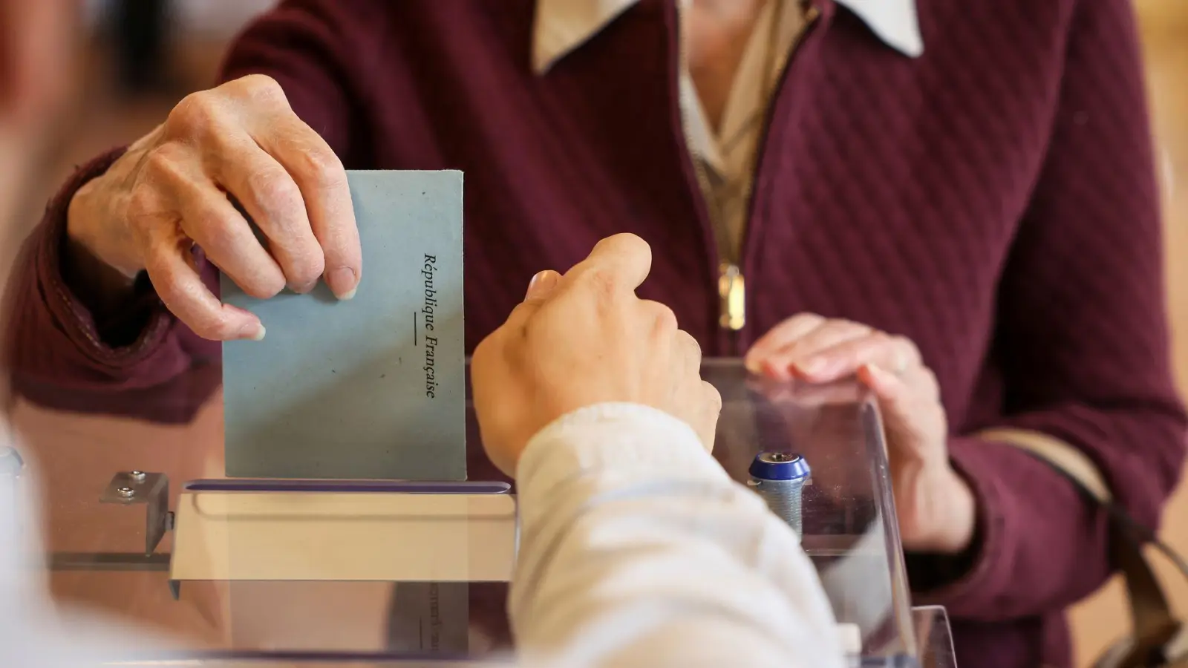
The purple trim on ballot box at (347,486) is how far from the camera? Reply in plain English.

The camera sees the purple trim on ballot box at (347,486) at a depth of 67.1 centimeters.

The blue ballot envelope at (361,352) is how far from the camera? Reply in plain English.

The camera sees the blue ballot envelope at (361,352) at a depth of 64.9 centimeters.

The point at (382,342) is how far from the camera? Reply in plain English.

The camera sees the point at (382,342) at a depth of 64.6 centimeters.

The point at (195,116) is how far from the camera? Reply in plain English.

The camera sees the point at (195,116) at a depth of 66.5 centimeters.

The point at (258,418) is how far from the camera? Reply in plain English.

The camera sees the point at (258,418) at a depth of 65.7 centimeters.

